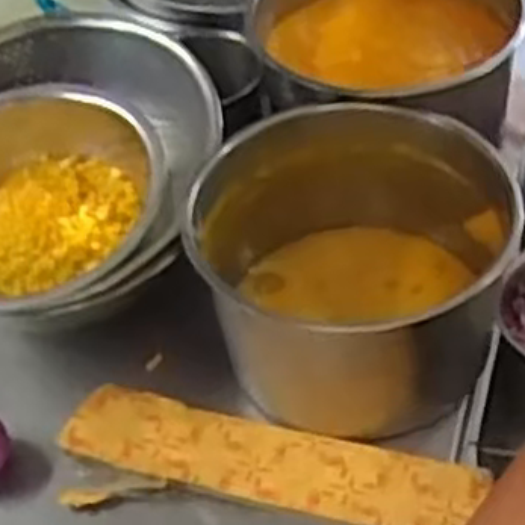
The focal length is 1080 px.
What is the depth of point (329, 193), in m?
0.62
